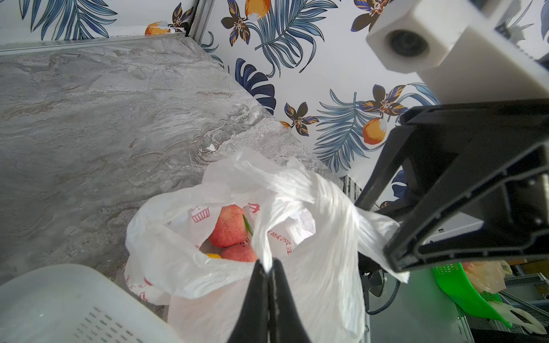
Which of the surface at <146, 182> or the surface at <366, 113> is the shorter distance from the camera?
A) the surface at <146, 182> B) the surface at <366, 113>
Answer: A
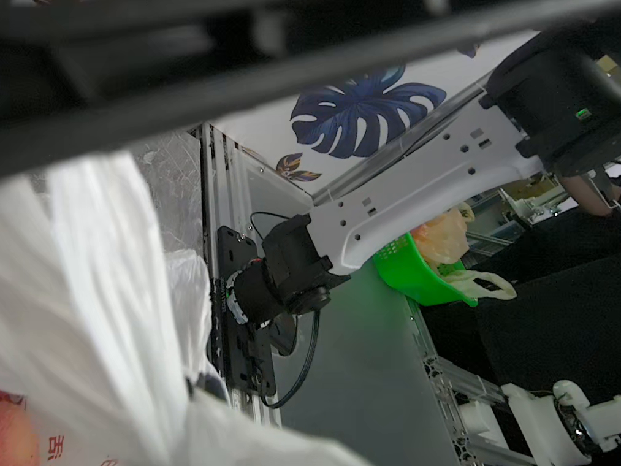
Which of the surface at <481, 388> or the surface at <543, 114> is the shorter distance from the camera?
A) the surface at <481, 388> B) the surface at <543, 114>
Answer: B
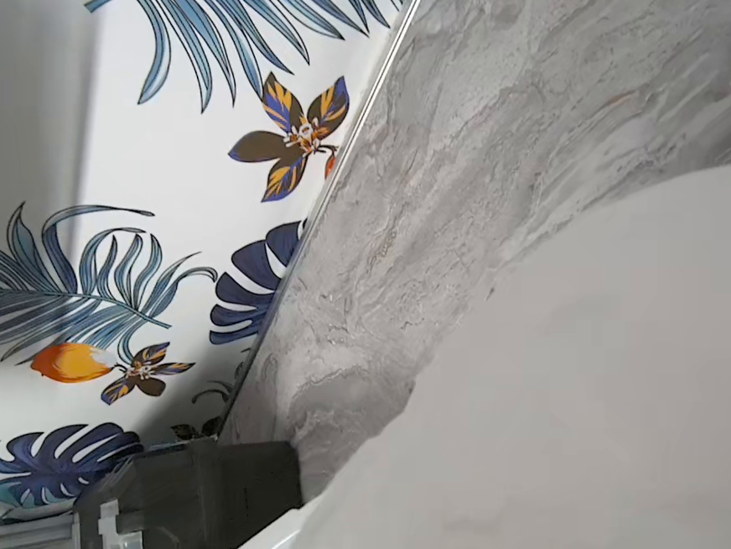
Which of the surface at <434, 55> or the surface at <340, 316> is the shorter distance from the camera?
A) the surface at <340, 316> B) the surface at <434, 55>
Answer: B
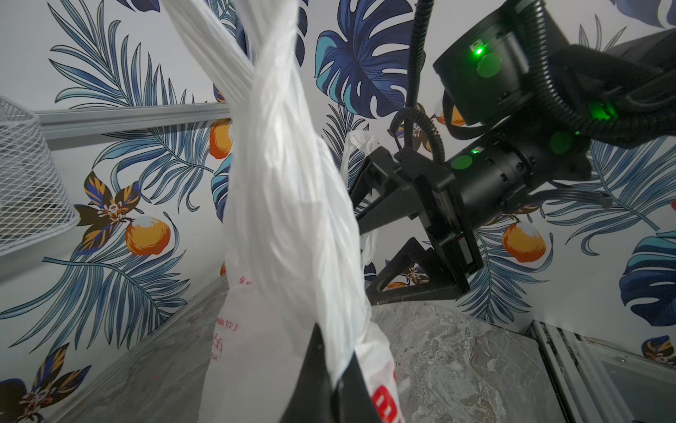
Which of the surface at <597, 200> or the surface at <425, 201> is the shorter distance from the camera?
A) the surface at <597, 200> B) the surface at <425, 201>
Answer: B
